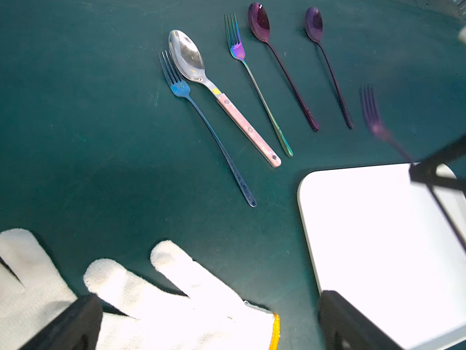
1. Seen from the wrist camera, is moving the purple spoon at pixel (x=258, y=18) toward the white tray at pixel (x=388, y=254) a move to the right or to the left?
right
2. Using the white tray at pixel (x=388, y=254) as the anchor, say whether the blue fork at pixel (x=179, y=87) is right or left of it in the image.
left
3. Given that the purple fork at pixel (x=368, y=100) won't move, must the blue fork at pixel (x=179, y=87) go left or right to reach it?
right
4. With respect to the image's vertical axis, is the blue fork at pixel (x=179, y=87) displaced down or up from the purple spoon at pixel (x=258, y=18)?
down
